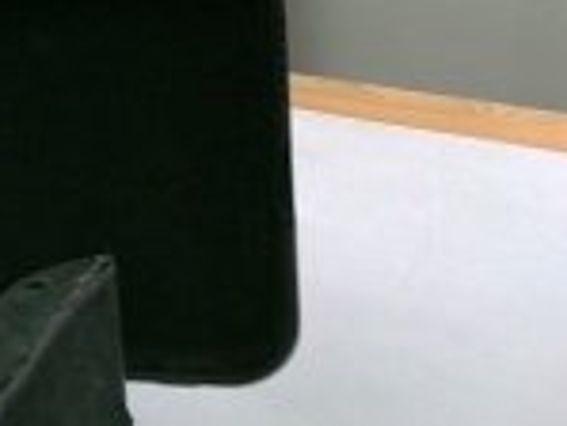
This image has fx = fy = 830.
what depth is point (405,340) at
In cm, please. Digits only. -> 30.3
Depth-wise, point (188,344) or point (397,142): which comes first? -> point (188,344)
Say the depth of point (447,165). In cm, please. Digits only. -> 42.1
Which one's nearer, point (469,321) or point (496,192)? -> point (469,321)
